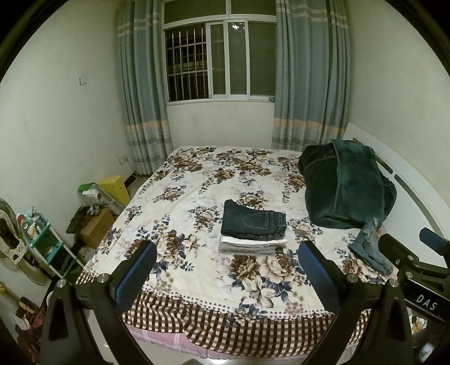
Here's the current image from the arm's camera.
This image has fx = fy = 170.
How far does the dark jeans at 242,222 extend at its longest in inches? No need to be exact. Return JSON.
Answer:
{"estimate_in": 11}
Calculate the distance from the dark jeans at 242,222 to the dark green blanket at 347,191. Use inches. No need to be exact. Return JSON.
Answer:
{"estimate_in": 26}
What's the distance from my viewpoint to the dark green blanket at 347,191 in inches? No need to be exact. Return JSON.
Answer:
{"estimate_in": 33}
